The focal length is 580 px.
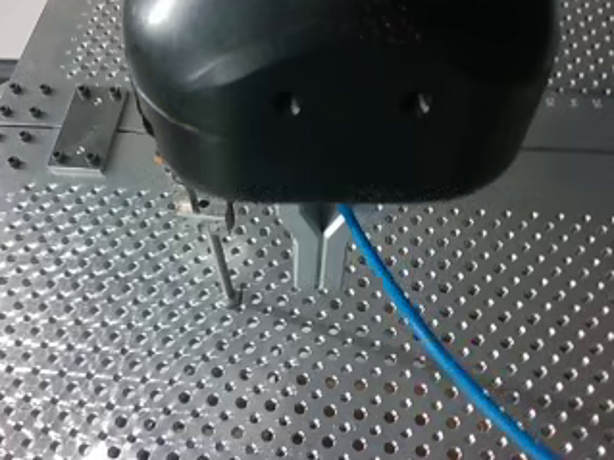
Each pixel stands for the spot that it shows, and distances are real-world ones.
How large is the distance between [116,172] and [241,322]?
7.27 inches

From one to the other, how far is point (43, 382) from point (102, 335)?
0.167 ft

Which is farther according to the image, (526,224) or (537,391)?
(526,224)

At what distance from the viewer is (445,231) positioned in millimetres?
467

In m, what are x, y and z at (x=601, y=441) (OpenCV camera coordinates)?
(0.188, 0.135, 0.381)

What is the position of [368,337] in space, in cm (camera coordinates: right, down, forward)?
(4.4, 7.7, 42.0)

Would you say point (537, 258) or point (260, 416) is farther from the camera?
point (537, 258)

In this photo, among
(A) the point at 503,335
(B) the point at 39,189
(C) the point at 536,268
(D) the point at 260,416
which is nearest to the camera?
(D) the point at 260,416

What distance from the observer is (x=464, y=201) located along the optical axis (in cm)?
48.3

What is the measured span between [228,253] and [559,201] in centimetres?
26.7

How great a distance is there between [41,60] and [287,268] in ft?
1.14

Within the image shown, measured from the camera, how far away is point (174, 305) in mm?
436

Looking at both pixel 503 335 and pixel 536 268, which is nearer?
pixel 503 335

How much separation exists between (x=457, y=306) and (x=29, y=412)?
0.31 metres

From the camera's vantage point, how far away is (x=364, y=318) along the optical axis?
16.83 inches

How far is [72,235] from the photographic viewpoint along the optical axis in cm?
47.0

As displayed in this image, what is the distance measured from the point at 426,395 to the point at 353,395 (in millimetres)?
49

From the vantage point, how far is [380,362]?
41.0 cm

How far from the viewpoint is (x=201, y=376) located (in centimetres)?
40.6

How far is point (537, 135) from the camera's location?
51.9 centimetres

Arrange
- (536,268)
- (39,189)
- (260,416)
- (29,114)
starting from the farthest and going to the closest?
(29,114) > (39,189) > (536,268) > (260,416)

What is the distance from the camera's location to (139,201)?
1.600 ft

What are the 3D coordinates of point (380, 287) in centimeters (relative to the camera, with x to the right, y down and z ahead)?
(5.5, 4.3, 44.0)
